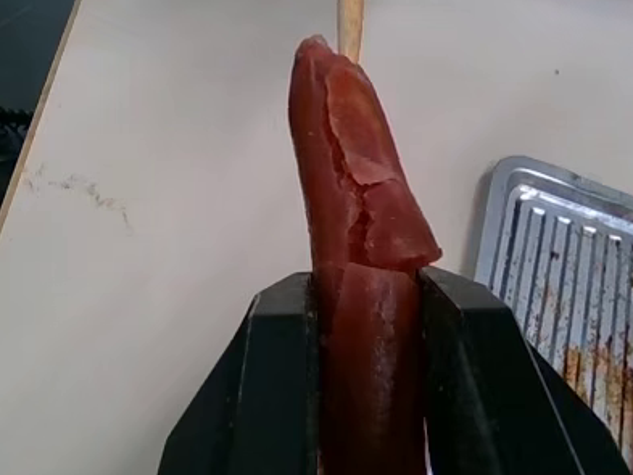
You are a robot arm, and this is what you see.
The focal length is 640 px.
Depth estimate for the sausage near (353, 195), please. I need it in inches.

That's 3.8 in.

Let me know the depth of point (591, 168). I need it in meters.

I'd estimate 0.318 m.

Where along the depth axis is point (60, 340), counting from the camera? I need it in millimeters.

Around 241 mm.

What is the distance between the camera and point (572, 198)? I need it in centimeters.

29.6 cm from the camera.

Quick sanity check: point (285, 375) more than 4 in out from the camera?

No.

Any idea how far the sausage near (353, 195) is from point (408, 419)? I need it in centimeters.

It's about 3.3 cm.

